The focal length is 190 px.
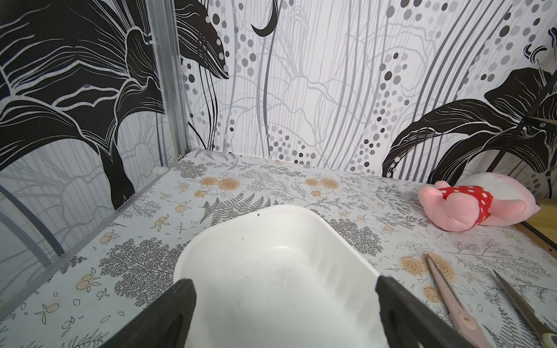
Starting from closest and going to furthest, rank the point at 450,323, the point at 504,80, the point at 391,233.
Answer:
the point at 450,323, the point at 391,233, the point at 504,80

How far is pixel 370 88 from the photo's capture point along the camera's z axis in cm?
42.3

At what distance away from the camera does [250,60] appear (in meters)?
0.413

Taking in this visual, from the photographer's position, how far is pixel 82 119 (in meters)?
0.277

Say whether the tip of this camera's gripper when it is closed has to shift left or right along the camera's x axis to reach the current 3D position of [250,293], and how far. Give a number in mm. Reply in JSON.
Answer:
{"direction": "left", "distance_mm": 35}

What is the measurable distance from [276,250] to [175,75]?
39.8 centimetres

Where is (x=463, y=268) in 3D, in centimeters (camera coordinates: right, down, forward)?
(27.1, 13.1, 29.3)

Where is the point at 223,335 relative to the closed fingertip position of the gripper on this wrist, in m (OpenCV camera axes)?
(-0.054, 0.088, 0.086)

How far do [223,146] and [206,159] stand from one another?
7.1 cm

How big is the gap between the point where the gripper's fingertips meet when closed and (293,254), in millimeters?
173

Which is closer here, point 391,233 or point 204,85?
point 391,233

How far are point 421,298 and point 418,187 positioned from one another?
306mm

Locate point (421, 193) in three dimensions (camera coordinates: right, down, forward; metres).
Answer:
(0.262, 0.033, 0.369)

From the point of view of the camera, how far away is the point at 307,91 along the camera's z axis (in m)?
0.433

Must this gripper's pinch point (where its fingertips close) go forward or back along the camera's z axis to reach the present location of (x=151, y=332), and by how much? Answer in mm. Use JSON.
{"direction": "back", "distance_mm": 29}

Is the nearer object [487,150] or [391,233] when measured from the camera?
[391,233]

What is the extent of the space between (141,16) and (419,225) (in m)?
0.614

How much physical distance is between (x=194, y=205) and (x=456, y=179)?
0.615 meters

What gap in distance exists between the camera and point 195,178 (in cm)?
38.4

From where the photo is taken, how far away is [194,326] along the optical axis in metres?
0.177

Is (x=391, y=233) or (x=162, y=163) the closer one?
(x=391, y=233)

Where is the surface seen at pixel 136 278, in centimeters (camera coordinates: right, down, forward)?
(-16.4, 11.0, 22.1)

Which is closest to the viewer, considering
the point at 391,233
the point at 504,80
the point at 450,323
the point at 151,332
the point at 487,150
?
the point at 151,332

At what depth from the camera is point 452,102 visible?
422 mm

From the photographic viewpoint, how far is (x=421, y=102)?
1.401 feet

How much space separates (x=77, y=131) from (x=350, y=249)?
1.260 ft

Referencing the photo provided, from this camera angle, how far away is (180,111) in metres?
0.451
